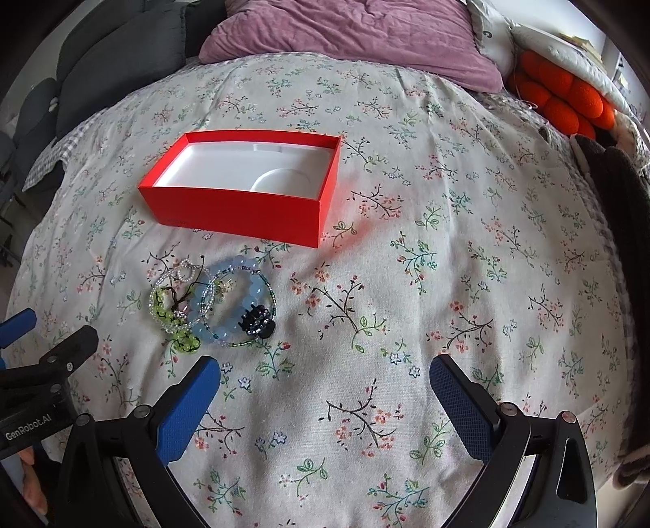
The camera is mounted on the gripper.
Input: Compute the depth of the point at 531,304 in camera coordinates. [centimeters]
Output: 18.6cm
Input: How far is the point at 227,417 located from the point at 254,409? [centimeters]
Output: 2.2cm
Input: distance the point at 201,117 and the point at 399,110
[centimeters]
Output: 31.5cm
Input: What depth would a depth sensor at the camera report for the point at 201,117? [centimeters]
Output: 30.4cm
